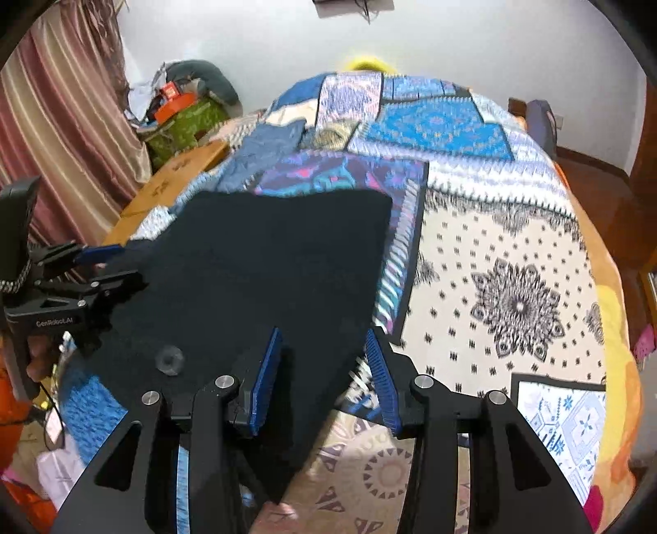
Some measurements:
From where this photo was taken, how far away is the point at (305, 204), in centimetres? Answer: 21.2
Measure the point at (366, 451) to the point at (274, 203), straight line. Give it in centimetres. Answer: 21.0
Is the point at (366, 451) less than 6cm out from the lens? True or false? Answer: false
